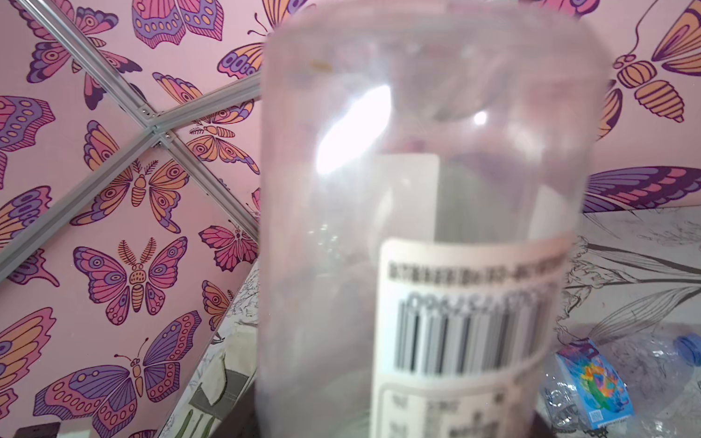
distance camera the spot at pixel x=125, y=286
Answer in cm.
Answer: Somewhere near 73.4 centimetres.
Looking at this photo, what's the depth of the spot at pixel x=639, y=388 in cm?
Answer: I'd estimate 36.6 centimetres.
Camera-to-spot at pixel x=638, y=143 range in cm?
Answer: 42.0 centimetres from the camera.
